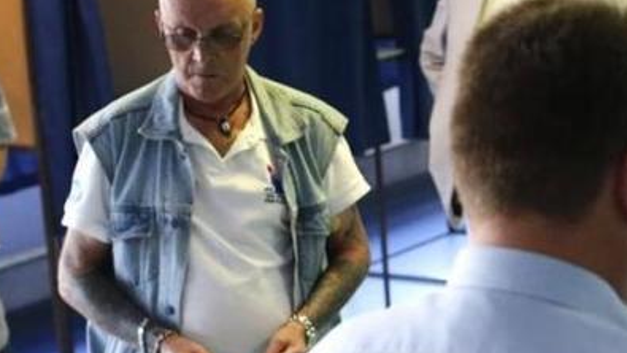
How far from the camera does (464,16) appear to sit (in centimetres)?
506

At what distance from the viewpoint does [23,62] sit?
4.17 metres

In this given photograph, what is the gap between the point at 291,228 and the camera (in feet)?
8.95

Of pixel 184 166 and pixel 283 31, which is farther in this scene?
pixel 283 31

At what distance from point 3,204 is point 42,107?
56.8 inches

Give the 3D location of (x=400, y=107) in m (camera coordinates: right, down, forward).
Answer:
(0.32, -0.25, 5.97)

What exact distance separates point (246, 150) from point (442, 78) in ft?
8.06

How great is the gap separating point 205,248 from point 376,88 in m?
2.90

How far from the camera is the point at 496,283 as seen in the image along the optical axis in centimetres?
119

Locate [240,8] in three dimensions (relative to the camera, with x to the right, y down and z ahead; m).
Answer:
(-0.12, -0.26, 2.63)

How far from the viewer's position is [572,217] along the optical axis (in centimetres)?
117

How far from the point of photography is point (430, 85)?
5.34 m

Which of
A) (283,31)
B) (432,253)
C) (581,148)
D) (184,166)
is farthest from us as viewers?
(432,253)

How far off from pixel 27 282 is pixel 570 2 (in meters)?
4.82

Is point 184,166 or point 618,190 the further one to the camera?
point 184,166

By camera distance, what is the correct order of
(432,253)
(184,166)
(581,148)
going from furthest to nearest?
(432,253) > (184,166) > (581,148)

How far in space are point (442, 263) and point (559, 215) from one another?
16.9ft

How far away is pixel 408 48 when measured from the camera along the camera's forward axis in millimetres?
5758

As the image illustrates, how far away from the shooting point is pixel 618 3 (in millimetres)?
1241

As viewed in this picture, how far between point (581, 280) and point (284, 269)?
160 cm

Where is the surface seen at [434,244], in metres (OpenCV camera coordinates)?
(0.49, 0.27, 6.62)

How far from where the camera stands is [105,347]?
2.82m

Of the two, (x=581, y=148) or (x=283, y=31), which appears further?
(x=283, y=31)
